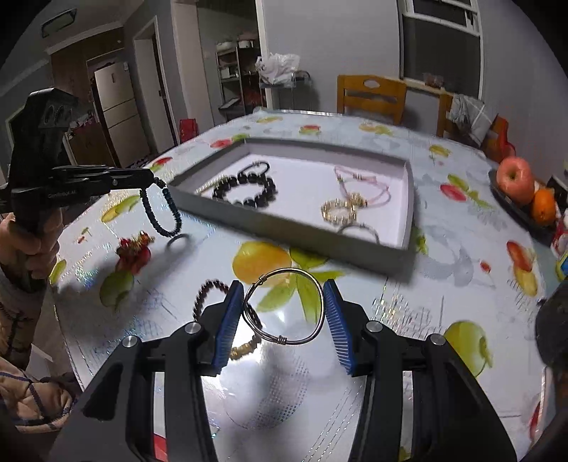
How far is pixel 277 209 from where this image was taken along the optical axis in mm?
262

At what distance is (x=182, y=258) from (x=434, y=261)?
0.264 m

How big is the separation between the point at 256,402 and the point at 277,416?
1.7cm

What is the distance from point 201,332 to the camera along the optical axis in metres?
0.074

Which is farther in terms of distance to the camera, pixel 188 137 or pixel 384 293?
pixel 188 137

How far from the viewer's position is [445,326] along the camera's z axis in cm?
13.2

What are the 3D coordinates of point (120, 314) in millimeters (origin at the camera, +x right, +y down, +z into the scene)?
(-160, 80, 162)

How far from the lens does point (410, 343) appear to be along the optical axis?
6.8 cm

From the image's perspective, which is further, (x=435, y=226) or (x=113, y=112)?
(x=113, y=112)

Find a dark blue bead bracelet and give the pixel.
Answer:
(161, 209)

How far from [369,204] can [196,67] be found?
263.1 centimetres

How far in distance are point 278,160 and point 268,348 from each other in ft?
1.013

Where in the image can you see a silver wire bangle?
[284, 309]

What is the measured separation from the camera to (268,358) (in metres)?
0.136

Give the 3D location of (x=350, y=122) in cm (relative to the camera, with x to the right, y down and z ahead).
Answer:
(20.2, -32.3, 55.6)

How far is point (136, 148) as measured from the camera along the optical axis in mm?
2740

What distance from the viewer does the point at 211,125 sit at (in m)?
2.390

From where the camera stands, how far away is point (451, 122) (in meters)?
0.760

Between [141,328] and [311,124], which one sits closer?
[141,328]
